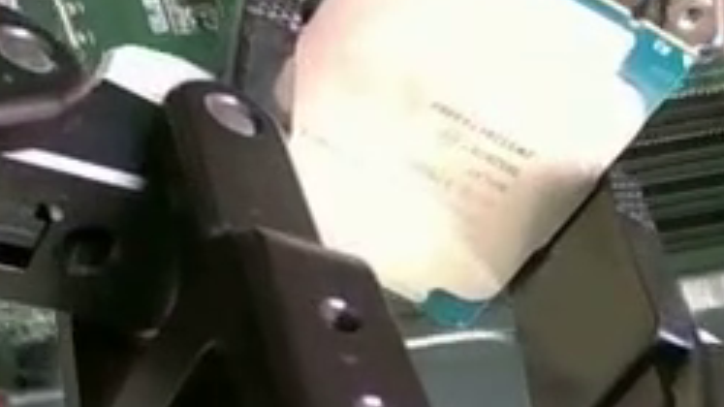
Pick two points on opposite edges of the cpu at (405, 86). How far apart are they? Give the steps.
Real span ≈ 4.4 cm
Endpoints: (302, 25), (587, 196)
Span in pixels = sqrt((587 - 302)^2 + (196 - 25)^2) = 332 px
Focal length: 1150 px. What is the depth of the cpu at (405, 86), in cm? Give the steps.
Depth = focal length * real span / span in pixels = 1150 * 4.4 / 332 = 15.2 cm
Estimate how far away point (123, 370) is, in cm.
11.0
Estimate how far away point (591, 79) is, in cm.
14.3
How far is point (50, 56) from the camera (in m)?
0.11
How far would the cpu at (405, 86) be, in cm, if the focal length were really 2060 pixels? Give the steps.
Depth = focal length * real span / span in pixels = 2060 * 4.4 / 332 = 27.3 cm
